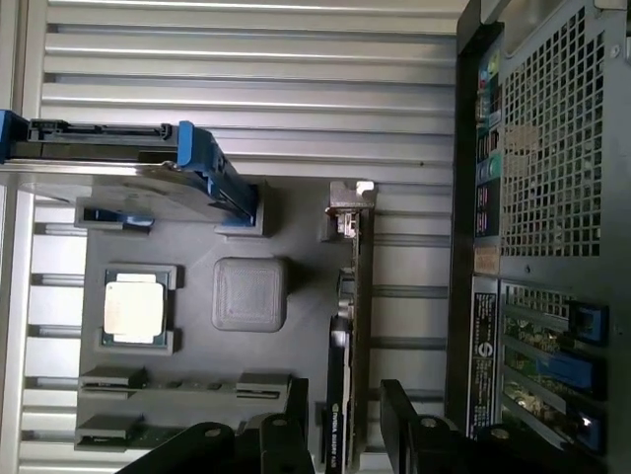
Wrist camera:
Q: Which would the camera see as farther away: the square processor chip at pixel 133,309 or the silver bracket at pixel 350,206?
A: The square processor chip sits farther back.
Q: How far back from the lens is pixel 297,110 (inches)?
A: The camera is 12.0 inches from pixel 297,110.
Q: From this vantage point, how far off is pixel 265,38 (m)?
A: Somewhere near 0.308 meters.
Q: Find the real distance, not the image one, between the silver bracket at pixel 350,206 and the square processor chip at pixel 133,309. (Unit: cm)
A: Around 19.0 centimeters, point to point.
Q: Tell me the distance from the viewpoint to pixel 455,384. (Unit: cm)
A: About 27.9 centimeters from the camera.
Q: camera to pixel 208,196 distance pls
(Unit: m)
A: Roughly 0.186 meters from the viewpoint.
